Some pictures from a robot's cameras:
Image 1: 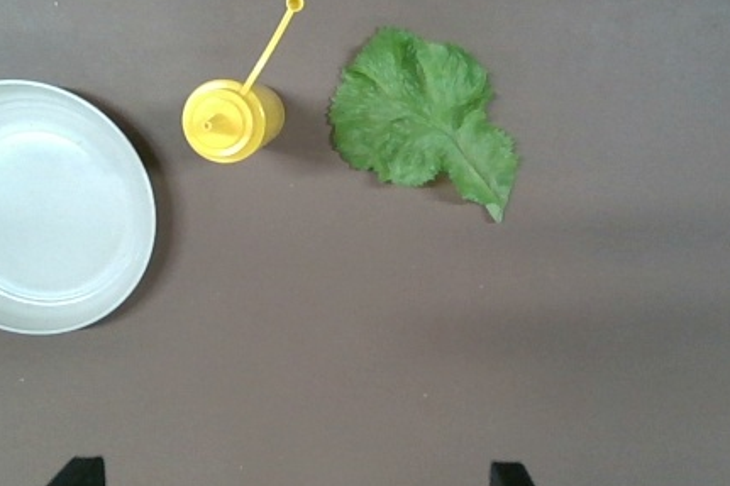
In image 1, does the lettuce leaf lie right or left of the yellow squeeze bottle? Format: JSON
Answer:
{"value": "right"}
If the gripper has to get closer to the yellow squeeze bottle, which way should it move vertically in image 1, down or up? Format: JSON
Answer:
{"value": "up"}
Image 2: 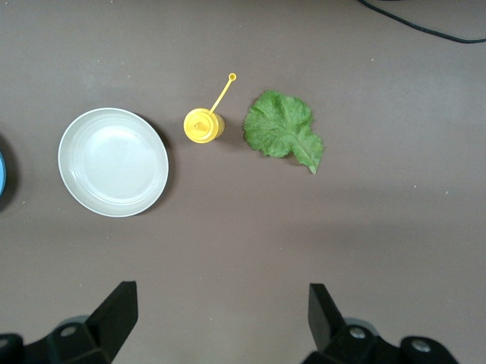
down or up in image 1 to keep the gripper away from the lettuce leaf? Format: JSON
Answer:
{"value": "down"}
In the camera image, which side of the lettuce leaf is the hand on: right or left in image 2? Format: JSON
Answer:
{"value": "left"}
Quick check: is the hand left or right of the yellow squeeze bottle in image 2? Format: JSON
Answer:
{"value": "right"}
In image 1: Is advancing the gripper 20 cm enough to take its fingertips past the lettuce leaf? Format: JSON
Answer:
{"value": false}
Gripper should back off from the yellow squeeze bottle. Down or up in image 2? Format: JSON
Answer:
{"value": "down"}
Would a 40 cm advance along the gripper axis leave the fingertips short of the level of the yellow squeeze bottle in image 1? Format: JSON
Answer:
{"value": false}
